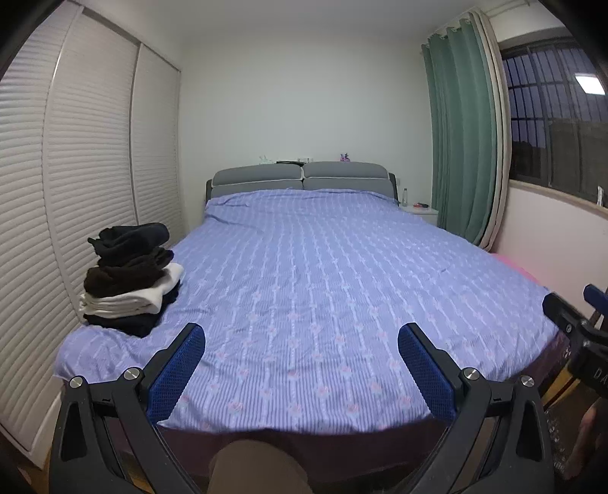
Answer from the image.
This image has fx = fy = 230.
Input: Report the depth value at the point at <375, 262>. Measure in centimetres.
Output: 84.1 centimetres.
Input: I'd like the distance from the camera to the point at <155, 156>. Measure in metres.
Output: 1.695 metres.
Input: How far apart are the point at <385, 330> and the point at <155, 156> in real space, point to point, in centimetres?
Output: 225.1 centimetres.
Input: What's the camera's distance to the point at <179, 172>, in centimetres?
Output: 220.7 centimetres.
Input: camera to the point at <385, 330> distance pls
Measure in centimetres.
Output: 49.1 centimetres.
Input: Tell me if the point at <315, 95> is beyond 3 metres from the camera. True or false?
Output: False.
